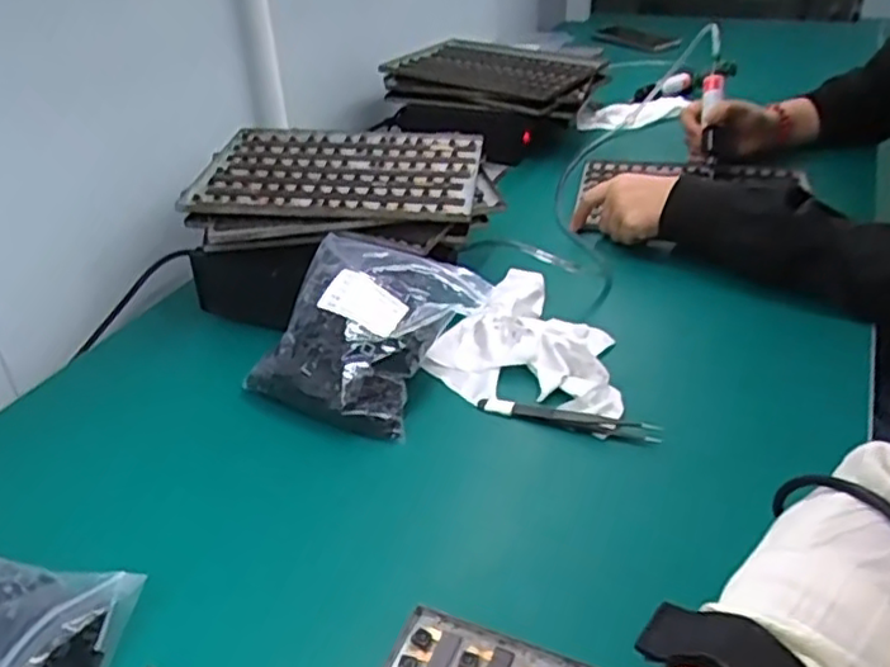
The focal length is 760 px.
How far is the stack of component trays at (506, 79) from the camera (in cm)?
100.8
